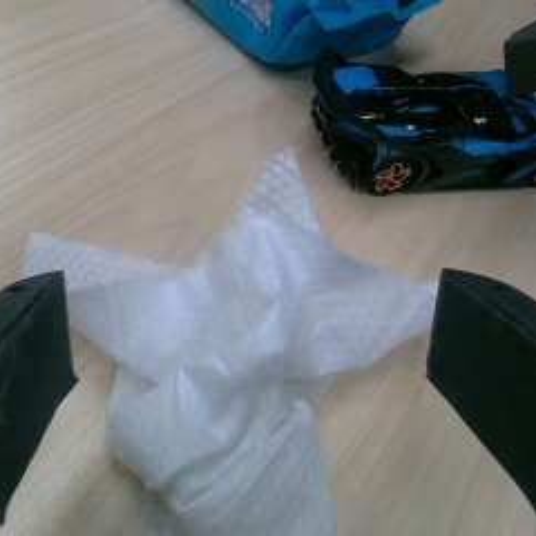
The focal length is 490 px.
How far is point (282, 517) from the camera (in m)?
0.118
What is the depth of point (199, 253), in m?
0.186
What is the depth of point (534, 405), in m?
0.069
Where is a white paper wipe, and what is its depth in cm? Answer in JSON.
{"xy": [231, 333], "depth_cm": 12.4}
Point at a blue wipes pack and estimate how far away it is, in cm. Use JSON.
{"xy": [280, 30], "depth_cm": 24.7}
